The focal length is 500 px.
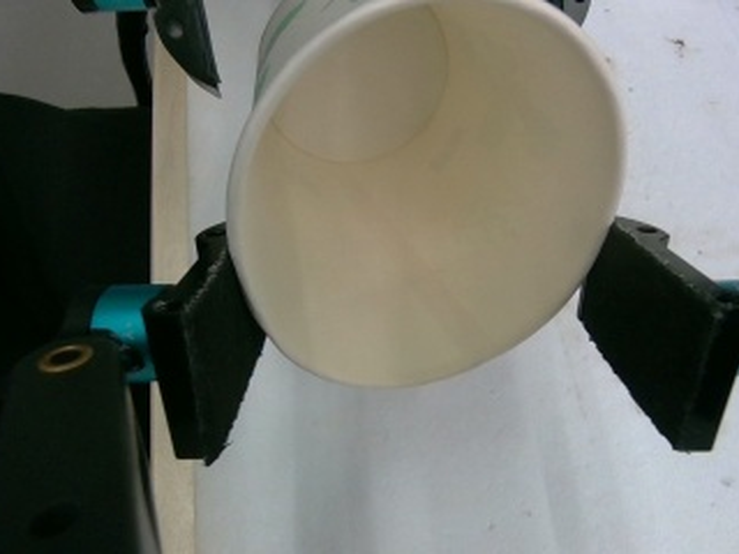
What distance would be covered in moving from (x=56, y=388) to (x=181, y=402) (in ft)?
0.058

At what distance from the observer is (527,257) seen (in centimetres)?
10.3

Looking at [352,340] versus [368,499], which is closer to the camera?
[352,340]

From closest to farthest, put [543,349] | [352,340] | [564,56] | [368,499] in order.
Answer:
[564,56], [352,340], [368,499], [543,349]

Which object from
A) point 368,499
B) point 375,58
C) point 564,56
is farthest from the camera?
point 368,499

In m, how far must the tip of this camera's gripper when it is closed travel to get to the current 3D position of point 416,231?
0.021

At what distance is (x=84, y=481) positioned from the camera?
0.166ft

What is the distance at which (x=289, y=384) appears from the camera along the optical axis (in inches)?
7.15

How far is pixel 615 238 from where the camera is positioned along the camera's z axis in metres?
0.095

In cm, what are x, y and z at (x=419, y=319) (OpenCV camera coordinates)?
(1.1, 0.9, 10.7)

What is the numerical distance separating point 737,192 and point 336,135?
0.210 metres

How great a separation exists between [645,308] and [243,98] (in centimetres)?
19.3

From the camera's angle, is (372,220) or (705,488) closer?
(372,220)

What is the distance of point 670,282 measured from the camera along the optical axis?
78mm

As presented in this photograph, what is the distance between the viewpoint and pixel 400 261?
117mm

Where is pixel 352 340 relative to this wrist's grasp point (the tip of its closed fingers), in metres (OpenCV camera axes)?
(-0.016, 0.006, -0.013)

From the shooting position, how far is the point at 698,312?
0.071 m

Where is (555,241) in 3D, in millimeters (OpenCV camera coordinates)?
(37, -7, 99)

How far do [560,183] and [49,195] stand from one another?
32.3cm

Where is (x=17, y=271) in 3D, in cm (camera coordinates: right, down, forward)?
(-20.2, -0.3, 29.3)

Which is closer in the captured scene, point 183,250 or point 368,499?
point 368,499

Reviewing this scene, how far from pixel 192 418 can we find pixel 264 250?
30mm

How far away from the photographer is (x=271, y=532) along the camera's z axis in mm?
164

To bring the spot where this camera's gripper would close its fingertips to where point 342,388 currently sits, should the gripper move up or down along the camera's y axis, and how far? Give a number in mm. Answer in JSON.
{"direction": "down", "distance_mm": 34}

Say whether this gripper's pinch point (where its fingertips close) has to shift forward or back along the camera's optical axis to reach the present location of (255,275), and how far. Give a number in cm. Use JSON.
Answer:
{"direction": "back", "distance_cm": 2.7}

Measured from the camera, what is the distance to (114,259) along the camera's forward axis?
1.038 feet
